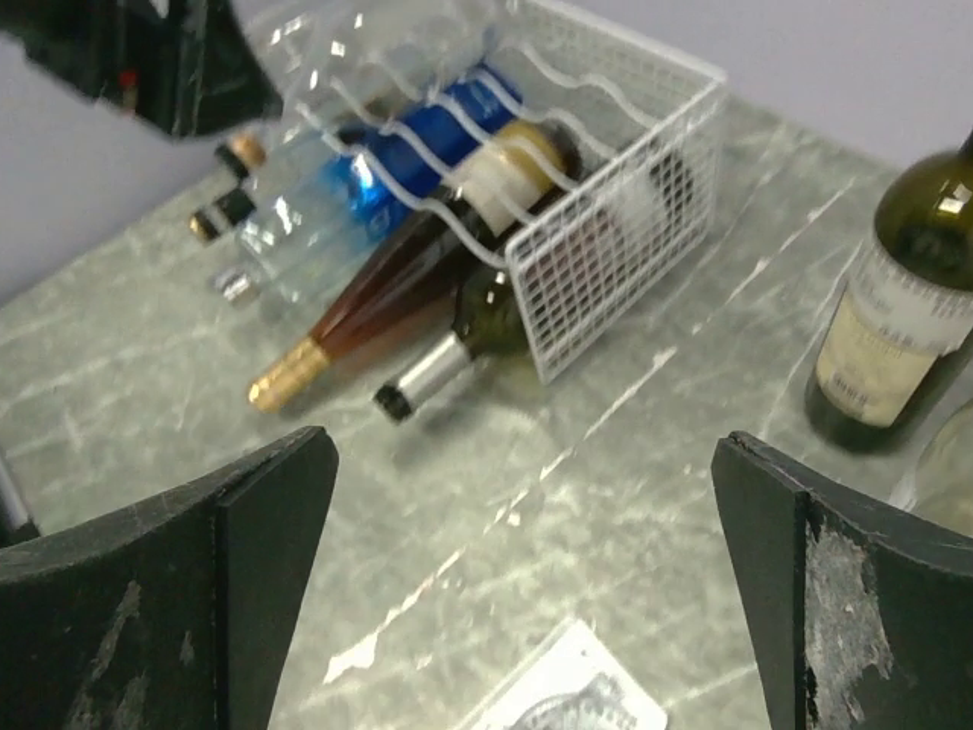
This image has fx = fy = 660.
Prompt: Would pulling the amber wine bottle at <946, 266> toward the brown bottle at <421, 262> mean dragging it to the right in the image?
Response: No.

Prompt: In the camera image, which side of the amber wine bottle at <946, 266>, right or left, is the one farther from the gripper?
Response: Right.

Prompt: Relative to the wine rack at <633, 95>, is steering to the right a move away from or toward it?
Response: Toward.

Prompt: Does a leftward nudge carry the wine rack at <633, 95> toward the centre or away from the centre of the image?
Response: Toward the centre.

